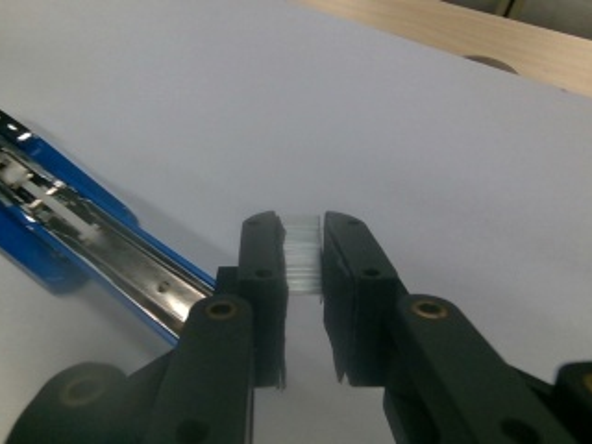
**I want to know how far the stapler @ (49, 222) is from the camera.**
About 152 millimetres.

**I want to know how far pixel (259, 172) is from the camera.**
About 208 millimetres.

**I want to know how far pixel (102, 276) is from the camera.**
About 138 millimetres.

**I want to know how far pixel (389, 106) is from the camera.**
About 238 millimetres.

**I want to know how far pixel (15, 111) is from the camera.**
About 235 millimetres.

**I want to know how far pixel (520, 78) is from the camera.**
About 253 millimetres.

